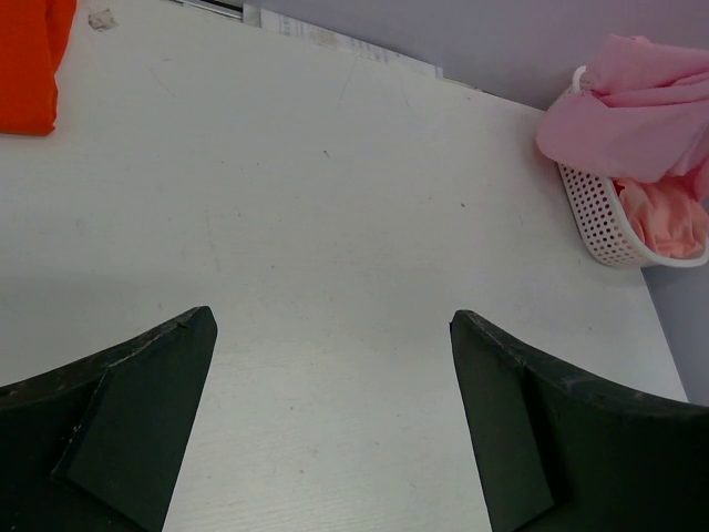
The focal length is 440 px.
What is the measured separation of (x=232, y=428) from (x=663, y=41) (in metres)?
0.86

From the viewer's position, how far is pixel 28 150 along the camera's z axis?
1.218 ft

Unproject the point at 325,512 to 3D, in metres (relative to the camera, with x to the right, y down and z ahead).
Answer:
(-0.019, 0.215, 0.384)

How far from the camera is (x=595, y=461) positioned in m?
0.06

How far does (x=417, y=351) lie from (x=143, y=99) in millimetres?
390

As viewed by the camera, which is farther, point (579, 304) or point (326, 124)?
point (579, 304)

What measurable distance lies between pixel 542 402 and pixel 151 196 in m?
0.41

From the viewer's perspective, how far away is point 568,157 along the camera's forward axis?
2.195 feet

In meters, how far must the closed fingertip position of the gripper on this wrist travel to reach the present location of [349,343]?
0.31

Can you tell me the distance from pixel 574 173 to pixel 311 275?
1.626 feet

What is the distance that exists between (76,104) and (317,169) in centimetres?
24.5

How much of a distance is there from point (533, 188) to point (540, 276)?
15.2cm

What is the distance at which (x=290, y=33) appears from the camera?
57.0cm

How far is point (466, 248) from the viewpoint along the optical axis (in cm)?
57.4

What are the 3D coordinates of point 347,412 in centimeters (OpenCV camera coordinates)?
(0.1, 13.9, 42.4)

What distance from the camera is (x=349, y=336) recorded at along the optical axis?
1.485 ft

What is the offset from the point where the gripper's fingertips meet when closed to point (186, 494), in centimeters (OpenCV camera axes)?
(-12.1, 16.1, 19.1)

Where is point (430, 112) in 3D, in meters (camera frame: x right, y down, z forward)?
(0.123, -0.230, 0.632)

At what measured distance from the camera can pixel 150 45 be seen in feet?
1.51

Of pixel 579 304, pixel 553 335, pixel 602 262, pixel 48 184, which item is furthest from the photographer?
pixel 602 262

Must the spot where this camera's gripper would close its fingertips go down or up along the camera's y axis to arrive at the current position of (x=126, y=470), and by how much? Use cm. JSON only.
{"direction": "down", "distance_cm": 2.6}

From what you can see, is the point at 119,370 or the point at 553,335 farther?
the point at 553,335

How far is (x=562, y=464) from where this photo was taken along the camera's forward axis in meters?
0.07

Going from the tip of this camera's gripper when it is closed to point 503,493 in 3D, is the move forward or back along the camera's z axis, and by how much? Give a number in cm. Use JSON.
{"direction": "back", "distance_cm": 4.9}

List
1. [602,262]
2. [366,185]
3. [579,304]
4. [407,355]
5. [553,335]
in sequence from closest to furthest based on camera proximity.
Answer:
[407,355] → [366,185] → [553,335] → [579,304] → [602,262]

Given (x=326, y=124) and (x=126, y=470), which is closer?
(x=126, y=470)

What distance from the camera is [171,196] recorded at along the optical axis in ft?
1.36
